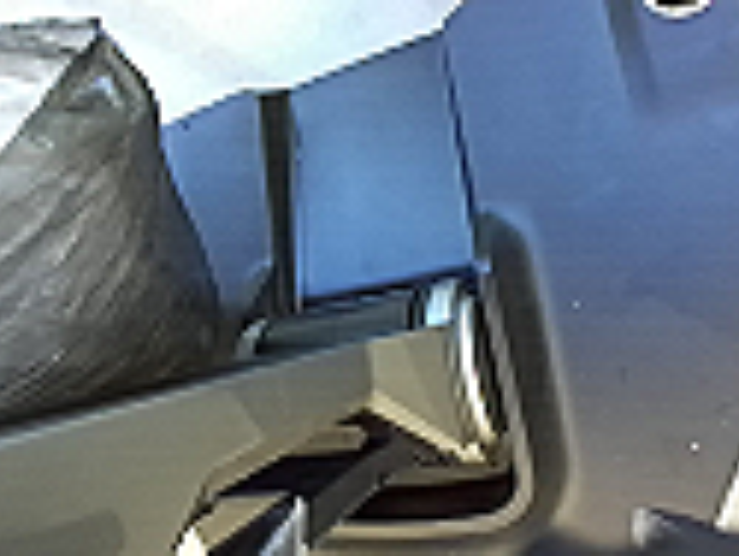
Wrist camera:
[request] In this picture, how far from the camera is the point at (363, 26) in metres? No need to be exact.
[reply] 0.77 m
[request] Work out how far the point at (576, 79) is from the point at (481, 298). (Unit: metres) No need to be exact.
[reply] 0.18 m
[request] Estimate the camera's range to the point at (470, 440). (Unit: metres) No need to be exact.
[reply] 0.33 m
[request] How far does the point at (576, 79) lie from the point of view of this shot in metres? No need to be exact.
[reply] 0.39 m
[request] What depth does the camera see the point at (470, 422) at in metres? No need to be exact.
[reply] 0.33 m
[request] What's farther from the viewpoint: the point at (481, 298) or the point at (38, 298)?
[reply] the point at (481, 298)
